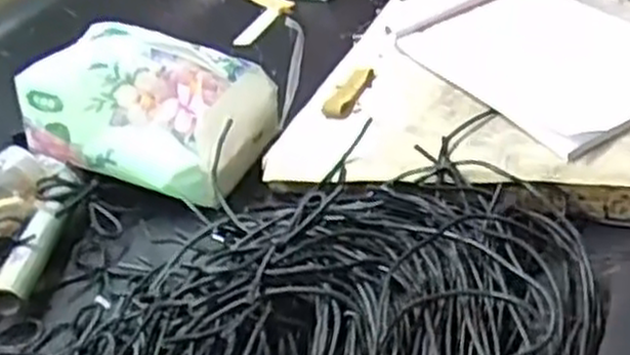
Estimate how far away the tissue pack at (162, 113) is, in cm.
54.9
